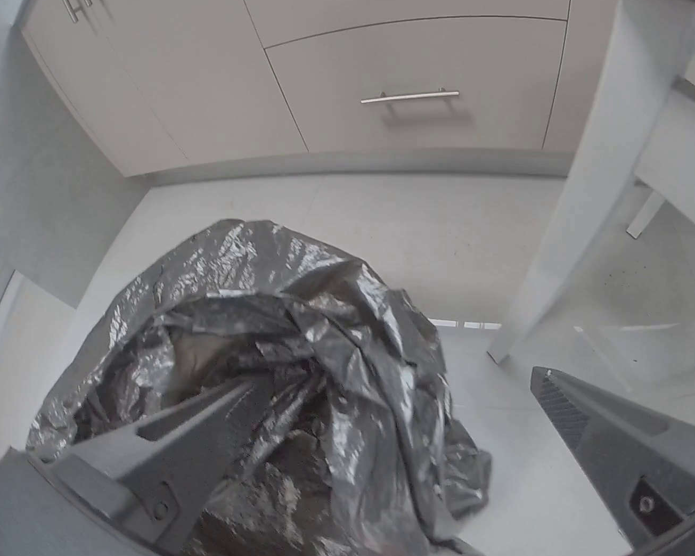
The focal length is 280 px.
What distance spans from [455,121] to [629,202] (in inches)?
16.96

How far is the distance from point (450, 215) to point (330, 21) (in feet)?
1.290

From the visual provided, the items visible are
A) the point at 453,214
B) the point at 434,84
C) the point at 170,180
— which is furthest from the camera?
the point at 170,180

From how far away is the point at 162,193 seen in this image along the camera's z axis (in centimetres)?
88.9

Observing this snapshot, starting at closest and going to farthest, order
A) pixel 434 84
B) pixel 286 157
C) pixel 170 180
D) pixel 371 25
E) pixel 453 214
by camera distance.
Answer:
pixel 371 25 → pixel 434 84 → pixel 453 214 → pixel 286 157 → pixel 170 180

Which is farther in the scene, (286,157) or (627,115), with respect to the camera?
(286,157)

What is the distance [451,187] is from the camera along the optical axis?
0.528 m

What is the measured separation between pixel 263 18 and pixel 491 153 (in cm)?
47.8

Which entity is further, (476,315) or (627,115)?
(476,315)

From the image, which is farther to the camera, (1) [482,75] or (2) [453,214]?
(2) [453,214]

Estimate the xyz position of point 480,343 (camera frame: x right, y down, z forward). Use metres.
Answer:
(0.194, 0.103, 0.379)

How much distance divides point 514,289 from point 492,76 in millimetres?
334

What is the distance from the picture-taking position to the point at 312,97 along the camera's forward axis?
0.417 metres

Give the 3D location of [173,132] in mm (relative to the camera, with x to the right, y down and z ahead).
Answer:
(-442, -335, 574)

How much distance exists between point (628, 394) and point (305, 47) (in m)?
0.727

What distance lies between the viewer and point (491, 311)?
1.291 feet

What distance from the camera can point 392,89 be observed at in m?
0.366

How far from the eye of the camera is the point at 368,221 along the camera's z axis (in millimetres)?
549

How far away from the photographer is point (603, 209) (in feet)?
0.289

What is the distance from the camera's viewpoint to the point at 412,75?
33.6 centimetres

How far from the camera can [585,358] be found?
1.022ft

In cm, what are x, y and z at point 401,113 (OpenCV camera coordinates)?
(8.4, -27.1, 40.0)

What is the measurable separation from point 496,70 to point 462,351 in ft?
1.369
